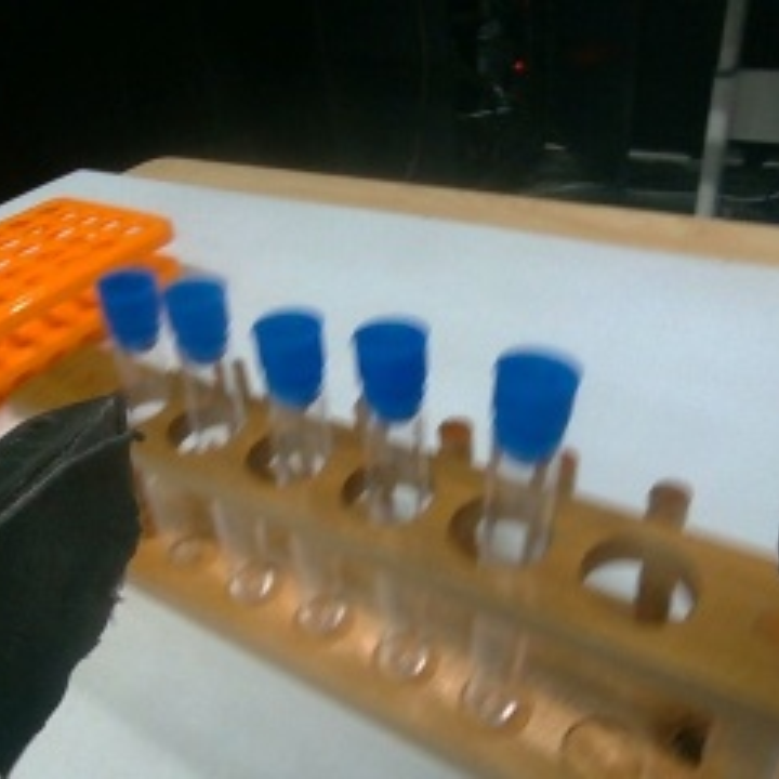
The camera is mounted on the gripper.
Looking at a see-through print of this image from the printed side, is the test tube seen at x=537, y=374 to the right or left of the blue cap seen at x=387, y=339? -> Right
From this camera angle, which side of the test tube should you search to find the blue cap seen at x=387, y=339: right or left? -> Left
